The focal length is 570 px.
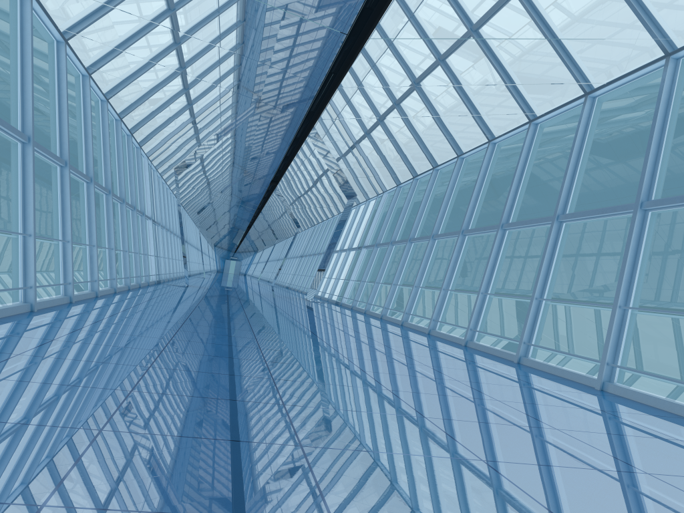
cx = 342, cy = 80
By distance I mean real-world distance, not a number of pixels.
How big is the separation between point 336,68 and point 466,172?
96.9 ft

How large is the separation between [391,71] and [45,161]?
21777 mm

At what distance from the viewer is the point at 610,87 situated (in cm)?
959

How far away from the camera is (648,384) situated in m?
36.1

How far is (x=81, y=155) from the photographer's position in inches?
990

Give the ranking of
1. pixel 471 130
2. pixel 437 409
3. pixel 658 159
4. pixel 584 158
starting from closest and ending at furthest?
pixel 437 409 → pixel 658 159 → pixel 471 130 → pixel 584 158

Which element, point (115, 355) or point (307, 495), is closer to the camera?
point (307, 495)

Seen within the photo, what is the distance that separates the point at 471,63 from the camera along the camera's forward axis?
7877 millimetres

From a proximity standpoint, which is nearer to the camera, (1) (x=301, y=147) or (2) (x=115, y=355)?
(2) (x=115, y=355)

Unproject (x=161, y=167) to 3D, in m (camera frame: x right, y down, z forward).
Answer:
(-7.09, 3.43, 22.26)

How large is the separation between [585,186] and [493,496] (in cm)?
4025

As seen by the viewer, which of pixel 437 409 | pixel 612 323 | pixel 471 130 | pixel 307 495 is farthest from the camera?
pixel 471 130

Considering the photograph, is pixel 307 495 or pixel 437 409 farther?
pixel 437 409

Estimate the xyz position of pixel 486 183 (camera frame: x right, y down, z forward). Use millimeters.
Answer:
(9057, 6456, 35420)

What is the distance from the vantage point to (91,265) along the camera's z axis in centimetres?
1133

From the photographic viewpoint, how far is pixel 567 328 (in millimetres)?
33752

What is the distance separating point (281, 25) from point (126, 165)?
24.9m

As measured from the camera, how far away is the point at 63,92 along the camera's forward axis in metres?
10.3

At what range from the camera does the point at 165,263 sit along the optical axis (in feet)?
69.6

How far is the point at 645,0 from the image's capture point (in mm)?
6223

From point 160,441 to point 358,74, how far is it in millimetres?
5653

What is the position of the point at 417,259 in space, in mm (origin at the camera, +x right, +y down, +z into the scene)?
(4171, 9861, 31115)

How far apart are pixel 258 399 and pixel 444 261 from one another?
28.4m
